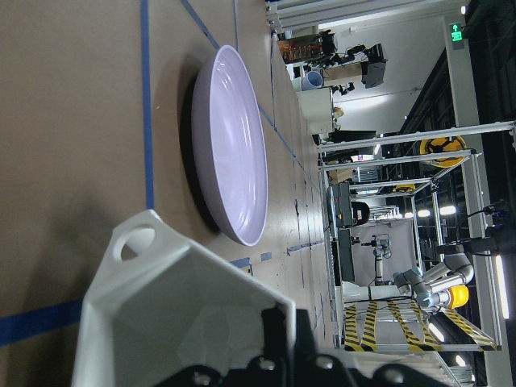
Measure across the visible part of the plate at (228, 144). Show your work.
True size ≈ 16.6 cm
Opposite edges: (216, 53), (241, 243)
Apparent size = √((241 − 216)² + (243 − 53)²) = 192 px
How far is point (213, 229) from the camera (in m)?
0.34
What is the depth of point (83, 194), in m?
0.18
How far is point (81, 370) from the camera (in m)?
0.14
